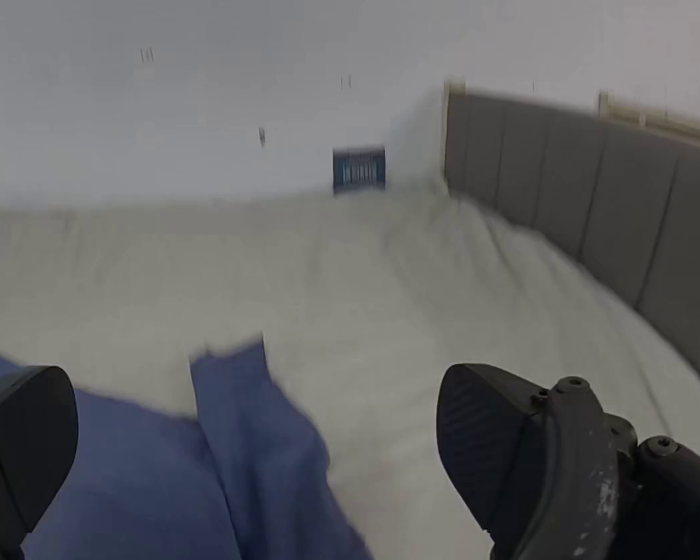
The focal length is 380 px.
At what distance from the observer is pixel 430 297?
2.120 ft

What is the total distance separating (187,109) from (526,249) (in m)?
0.971

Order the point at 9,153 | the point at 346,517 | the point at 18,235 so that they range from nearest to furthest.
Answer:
the point at 346,517 → the point at 18,235 → the point at 9,153

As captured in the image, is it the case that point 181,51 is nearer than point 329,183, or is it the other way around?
point 181,51

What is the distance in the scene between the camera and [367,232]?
865 mm

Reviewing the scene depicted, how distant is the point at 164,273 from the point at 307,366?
368 mm

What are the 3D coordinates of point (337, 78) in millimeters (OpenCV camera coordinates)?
(-17, -599, 1031)

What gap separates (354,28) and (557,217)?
2.587ft

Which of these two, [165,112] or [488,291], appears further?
[165,112]

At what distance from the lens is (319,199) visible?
3.509ft

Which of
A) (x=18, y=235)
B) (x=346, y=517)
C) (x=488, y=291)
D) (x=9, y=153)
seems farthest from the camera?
(x=9, y=153)

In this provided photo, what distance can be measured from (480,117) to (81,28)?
1.187 meters

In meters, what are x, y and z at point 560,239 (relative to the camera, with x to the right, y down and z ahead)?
(0.415, -0.057, 0.682)

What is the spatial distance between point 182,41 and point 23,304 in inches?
32.91

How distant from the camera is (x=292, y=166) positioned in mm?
1133

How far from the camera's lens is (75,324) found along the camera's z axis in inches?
20.10

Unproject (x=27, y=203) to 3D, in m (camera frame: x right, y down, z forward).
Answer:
(-1.092, -0.208, 0.948)

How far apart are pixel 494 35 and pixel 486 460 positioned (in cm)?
139.9

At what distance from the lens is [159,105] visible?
929mm

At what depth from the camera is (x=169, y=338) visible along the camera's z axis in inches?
20.58

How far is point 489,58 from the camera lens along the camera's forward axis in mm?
1118

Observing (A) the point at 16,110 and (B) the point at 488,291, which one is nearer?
(B) the point at 488,291

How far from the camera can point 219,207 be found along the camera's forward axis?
3.281 feet
